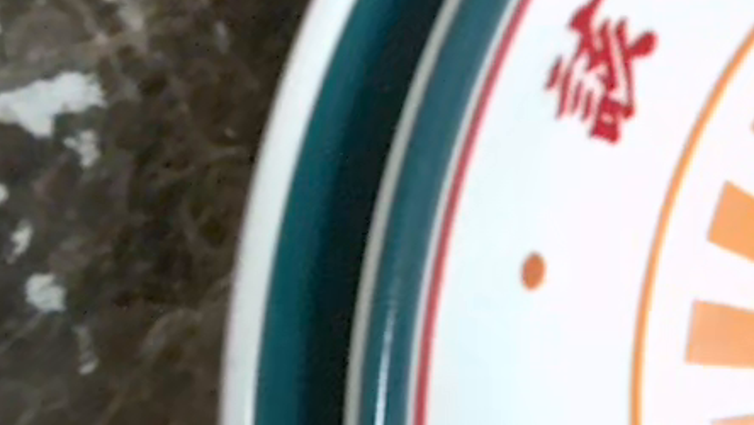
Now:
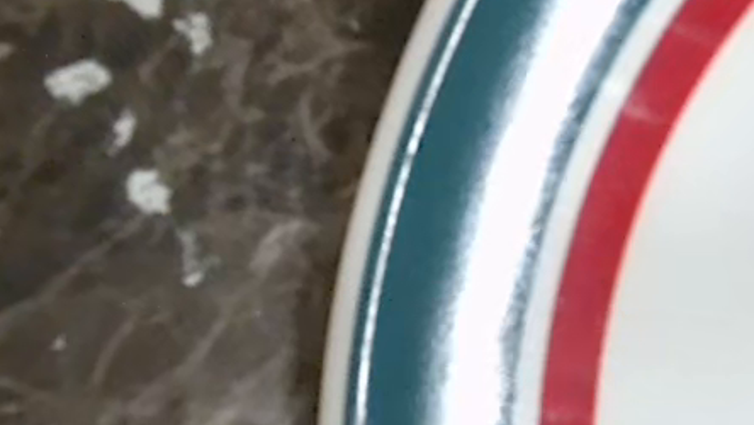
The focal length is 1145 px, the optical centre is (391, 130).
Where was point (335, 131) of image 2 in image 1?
[213, 228]
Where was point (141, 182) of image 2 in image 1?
[39, 285]
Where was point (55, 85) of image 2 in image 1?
out of view
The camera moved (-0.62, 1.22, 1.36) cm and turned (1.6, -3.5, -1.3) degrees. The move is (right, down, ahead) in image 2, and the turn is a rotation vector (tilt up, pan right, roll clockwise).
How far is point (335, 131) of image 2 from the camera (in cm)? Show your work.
Same point in image 1: (213, 228)
Lens distortion: small
Corrected for the turn = (213, 228) rotated by (-1.6, 3.5, 1.3) degrees = (281, 256)
Shift in y = 256 - 131 = 125 px
Pixels from centre = 256 - 130 = 126 px
Depth = (focal length · move down - pixels from centre · move ahead) / shift = (1145 · 1.22 - 126 · 1.36) / 125 = (1396.9 - 171.36) / 125 = 1225.54 / 125 = 9.8 cm
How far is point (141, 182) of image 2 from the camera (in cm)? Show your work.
Same point in image 1: (39, 285)
Lens distortion: small, but non-square pixels can throw off triangulation
Estimated depth ≈ 9.8 cm
